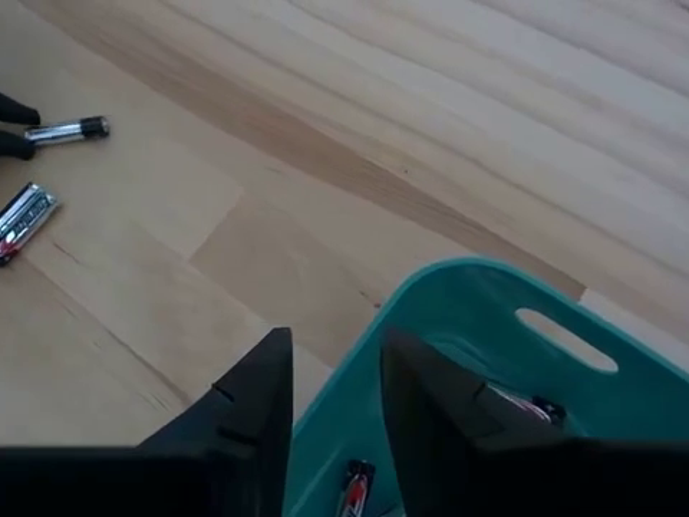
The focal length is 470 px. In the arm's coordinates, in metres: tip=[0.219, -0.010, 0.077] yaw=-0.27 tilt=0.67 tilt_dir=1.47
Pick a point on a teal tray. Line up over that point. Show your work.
Teal tray: pixel (470, 287)
Spot straight below the gripper: (334, 355)
Offset right in the image: about 0.045 m
Offset up in the image: about 0.024 m
Image right, in the arm's axes = (cos(yaw), sin(yaw)) = (cos(-0.27), sin(-0.27)) = (0.964, -0.267)
Image up, in the arm's axes = (-sin(yaw), cos(yaw)) = (0.267, 0.964)
Move = offset right * image right + offset up * image up = 0.045 * (0.964, -0.267) + 0.024 * (0.267, 0.964) = (0.050, 0.011) m
New position = tip + move = (0.219, -0.010) + (0.050, 0.011) = (0.269, 0.001) m
Length of the move = sqrt(0.050^2 + 0.011^2) = 0.051 m
Lined up before moving (within 0.02 m)? 0.051 >= 0.02, so no
